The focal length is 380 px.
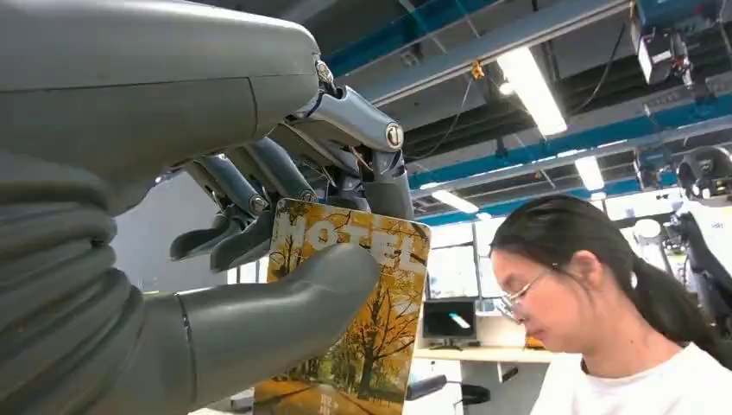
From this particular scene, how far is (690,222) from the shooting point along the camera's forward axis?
183.0 cm
